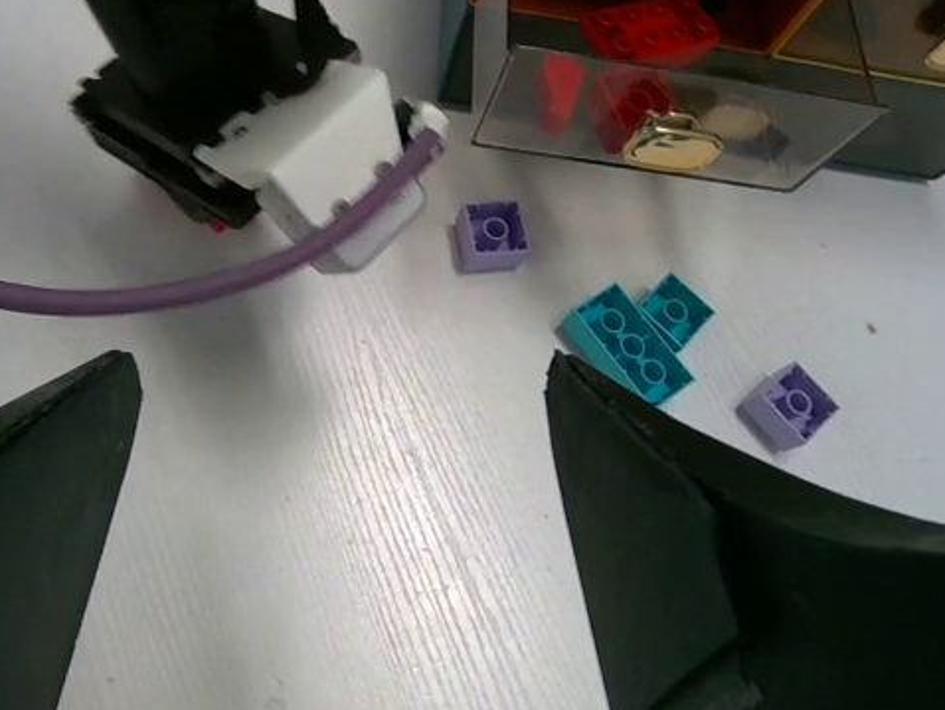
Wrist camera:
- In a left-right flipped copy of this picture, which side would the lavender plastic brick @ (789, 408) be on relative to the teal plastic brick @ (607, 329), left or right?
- left
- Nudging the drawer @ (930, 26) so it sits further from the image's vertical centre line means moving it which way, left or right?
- right
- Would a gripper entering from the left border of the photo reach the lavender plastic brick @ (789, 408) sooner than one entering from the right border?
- no
